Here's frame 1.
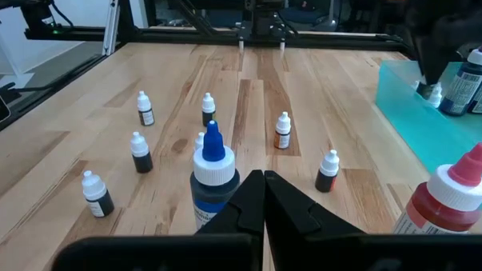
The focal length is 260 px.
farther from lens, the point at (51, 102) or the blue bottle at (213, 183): The point at (51, 102).
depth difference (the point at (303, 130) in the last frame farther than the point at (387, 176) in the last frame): 0.074 meters.
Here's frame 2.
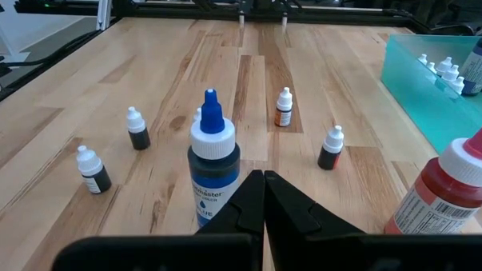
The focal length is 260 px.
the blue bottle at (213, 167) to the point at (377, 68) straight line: 0.419 meters.
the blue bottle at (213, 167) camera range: 0.158 meters.
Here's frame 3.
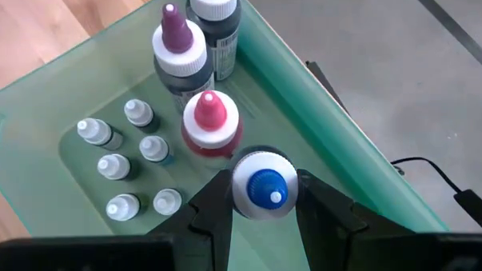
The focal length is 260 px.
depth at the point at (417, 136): 1.052 meters.
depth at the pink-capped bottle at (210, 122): 0.117 meters.
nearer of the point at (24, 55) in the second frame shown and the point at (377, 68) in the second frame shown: The point at (377, 68) in the second frame shown.
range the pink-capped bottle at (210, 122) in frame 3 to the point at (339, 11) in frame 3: 1.260 meters.
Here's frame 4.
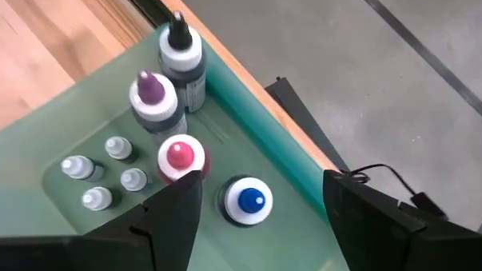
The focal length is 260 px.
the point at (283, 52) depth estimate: 1.173 meters.
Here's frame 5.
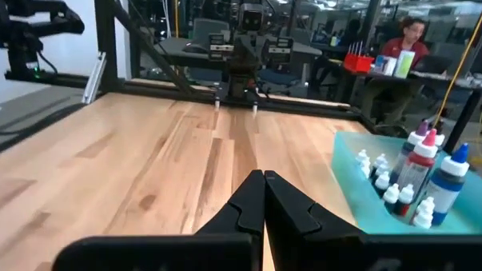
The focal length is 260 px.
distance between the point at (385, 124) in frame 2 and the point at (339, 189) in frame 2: 0.138 meters.
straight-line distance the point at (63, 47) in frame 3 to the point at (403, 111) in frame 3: 1.188 meters.
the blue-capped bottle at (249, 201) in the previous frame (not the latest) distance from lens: 0.142 meters.
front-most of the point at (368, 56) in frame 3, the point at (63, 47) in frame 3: The point at (63, 47) in frame 3.
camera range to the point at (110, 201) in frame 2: 0.235 meters.
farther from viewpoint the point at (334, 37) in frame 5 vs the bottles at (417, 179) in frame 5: The point at (334, 37) in frame 5.
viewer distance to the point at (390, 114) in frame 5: 2.781 meters.
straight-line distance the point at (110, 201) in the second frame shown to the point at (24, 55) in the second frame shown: 3.136 meters.
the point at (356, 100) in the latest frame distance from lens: 2.777 meters.
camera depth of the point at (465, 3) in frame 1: 0.273 meters.
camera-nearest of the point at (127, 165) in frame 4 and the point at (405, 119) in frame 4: The point at (127, 165) in frame 4.
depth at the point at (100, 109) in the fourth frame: 0.248 meters.
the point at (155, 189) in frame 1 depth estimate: 0.274 meters.
